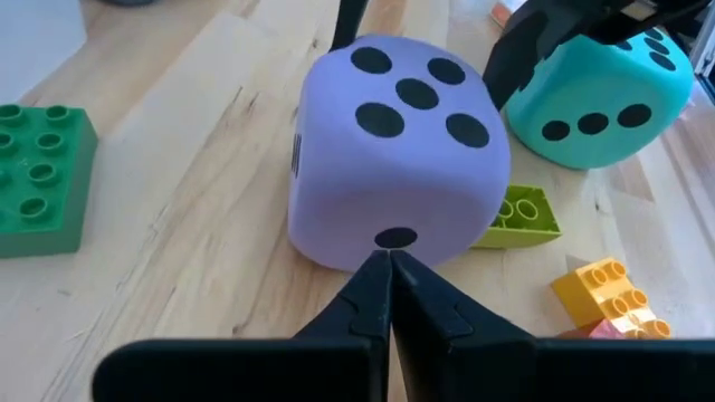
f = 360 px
lateral move to align with the teal die = 13.6 cm right
fingers to the green brick seen at (x=48, y=135) forward along the approach axis = 5.2 cm
pre-approach end effector alignment for the green brick seen at (x=48, y=135) = 13.9 cm left, 3.1 cm up
the teal die ahead of fingertips along the approach axis = 13.0 cm
